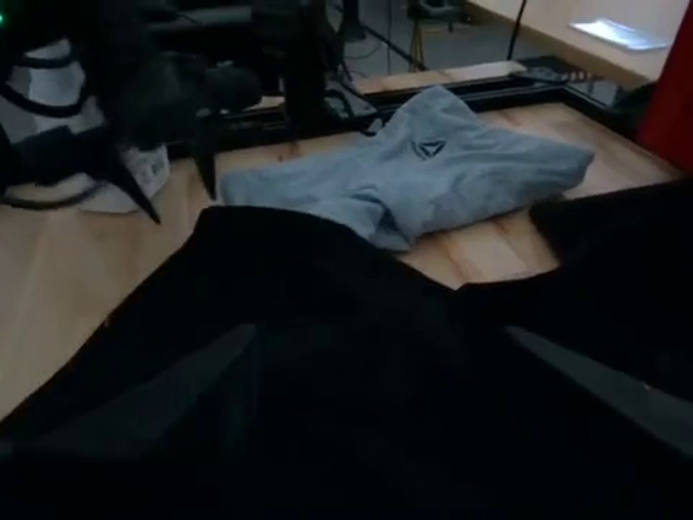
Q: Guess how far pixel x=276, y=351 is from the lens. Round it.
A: 30 cm
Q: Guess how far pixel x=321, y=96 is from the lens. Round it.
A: 57 cm
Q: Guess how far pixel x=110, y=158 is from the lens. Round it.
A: 36 cm
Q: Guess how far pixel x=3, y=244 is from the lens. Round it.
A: 43 cm
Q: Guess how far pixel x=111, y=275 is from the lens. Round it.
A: 39 cm
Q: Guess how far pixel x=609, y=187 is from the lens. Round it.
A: 49 cm
